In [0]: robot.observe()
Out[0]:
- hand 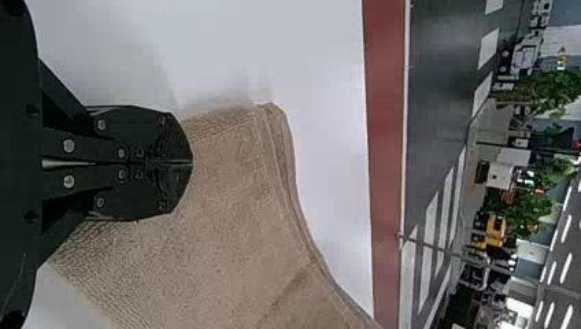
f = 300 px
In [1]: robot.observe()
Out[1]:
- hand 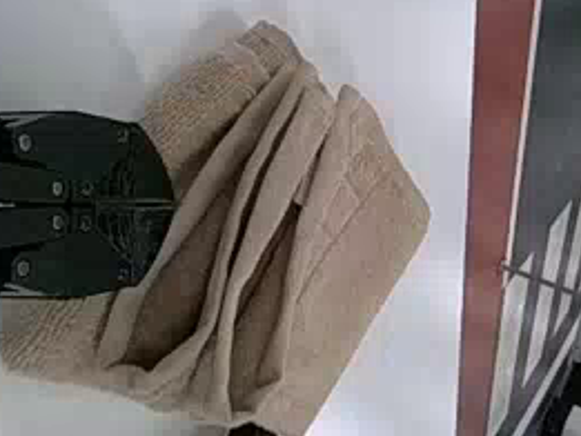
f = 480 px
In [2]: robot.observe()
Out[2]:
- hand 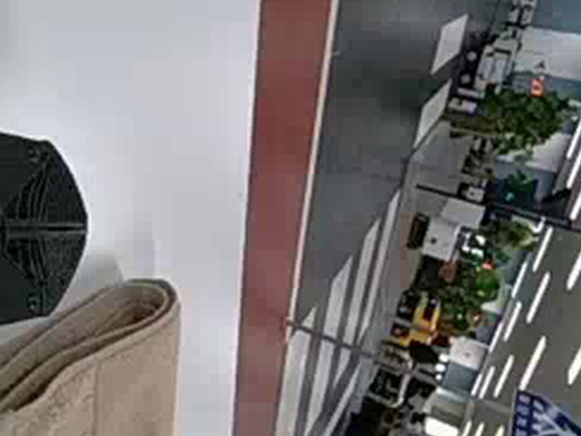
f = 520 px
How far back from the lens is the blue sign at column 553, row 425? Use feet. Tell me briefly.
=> About 9.9 ft.
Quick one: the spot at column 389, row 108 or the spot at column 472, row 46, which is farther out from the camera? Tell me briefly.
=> The spot at column 472, row 46, I'd say.
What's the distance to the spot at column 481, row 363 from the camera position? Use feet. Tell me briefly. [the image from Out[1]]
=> That's 12.2 ft.
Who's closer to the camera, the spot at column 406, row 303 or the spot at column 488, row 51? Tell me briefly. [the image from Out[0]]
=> The spot at column 406, row 303, by the look of it.
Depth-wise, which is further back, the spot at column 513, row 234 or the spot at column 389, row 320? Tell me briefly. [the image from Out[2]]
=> The spot at column 513, row 234 is deeper.
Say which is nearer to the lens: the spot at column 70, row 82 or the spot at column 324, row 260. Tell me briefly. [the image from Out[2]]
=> That would be the spot at column 70, row 82.
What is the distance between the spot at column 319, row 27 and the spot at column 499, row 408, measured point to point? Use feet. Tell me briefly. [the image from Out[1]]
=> Roughly 17.1 ft in a straight line.
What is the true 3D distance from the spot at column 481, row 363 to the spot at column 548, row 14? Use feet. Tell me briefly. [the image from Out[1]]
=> Straight line: 8.5 ft.
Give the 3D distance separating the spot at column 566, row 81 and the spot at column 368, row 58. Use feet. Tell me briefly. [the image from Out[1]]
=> 11.8 ft
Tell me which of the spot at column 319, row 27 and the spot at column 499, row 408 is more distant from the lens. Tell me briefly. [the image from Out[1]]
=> The spot at column 499, row 408 is the more distant one.
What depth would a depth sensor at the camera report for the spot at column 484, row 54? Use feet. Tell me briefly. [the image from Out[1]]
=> About 7.3 ft.
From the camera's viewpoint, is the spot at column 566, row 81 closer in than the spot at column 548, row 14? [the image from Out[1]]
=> no
